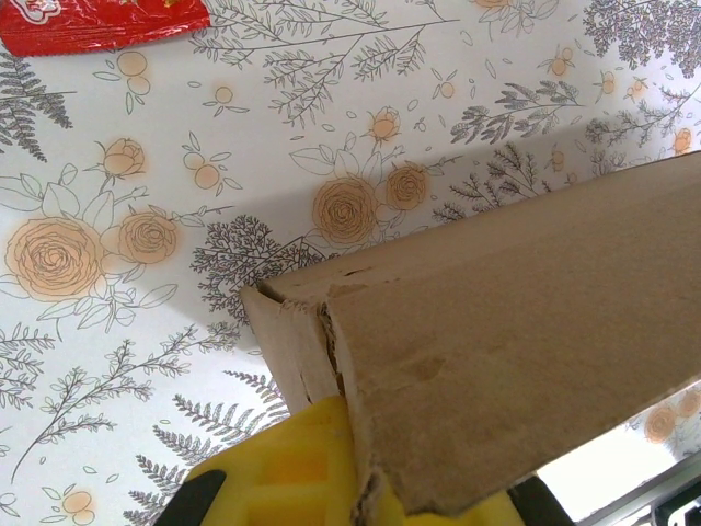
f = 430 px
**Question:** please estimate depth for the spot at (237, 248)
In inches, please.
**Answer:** 9.1 in.

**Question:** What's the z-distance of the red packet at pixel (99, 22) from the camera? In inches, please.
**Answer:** 7.3 in.

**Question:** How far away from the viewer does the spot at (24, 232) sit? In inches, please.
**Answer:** 7.7 in.

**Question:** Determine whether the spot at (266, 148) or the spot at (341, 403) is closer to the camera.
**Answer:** The spot at (341, 403).

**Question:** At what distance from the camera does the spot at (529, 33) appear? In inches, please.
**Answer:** 10.8 in.

